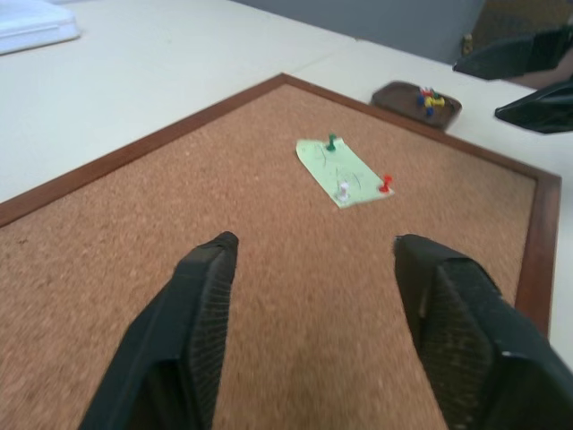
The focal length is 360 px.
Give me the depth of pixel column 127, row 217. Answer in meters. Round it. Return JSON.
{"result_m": 0.21}
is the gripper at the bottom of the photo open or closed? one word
open
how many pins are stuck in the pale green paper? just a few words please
three pins
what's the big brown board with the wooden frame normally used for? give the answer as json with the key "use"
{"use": "pinning up notes and papers"}
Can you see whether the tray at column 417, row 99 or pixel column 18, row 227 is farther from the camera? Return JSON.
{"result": "tray at column 417, row 99"}
